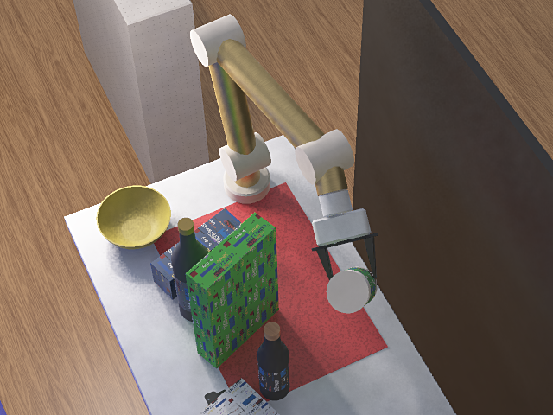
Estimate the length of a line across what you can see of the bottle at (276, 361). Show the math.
Physical size ≈ 5.9 cm
Opposite edges: (257, 361), (289, 361)
Size in the image = 289 - 257 = 32 px
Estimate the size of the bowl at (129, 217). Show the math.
Physical size ≈ 16.0 cm
Opposite edges: (96, 217), (170, 217)
Size in the image = 170 - 96 = 74 px
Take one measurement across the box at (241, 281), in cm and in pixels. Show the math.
Physical size ≈ 22.3 cm
Opposite edges: (193, 328), (275, 250)
Size in the image = √((275 - 193)² + (328 - 250)²) = 113 px
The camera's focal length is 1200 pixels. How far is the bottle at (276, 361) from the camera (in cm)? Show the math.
Depth = focal length × physical size / size in the image = 1200 × 5.9 / 32 = 221.2 cm
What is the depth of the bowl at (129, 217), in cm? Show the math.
Depth = focal length × physical size / size in the image = 1200 × 16.0 / 74 = 259.5 cm
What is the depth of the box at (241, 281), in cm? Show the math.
Depth = focal length × physical size / size in the image = 1200 × 22.3 / 113 = 236.8 cm
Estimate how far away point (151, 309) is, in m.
2.493
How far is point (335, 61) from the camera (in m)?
4.104
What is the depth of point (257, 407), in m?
2.335
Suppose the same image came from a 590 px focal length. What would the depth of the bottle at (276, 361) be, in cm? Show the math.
Depth = focal length × physical size / size in the image = 590 × 5.9 / 32 = 108.8 cm
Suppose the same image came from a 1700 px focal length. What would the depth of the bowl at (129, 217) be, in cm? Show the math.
Depth = focal length × physical size / size in the image = 1700 × 16.0 / 74 = 367.6 cm
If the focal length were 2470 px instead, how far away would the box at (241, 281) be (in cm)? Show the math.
Depth = focal length × physical size / size in the image = 2470 × 22.3 / 113 = 487.4 cm
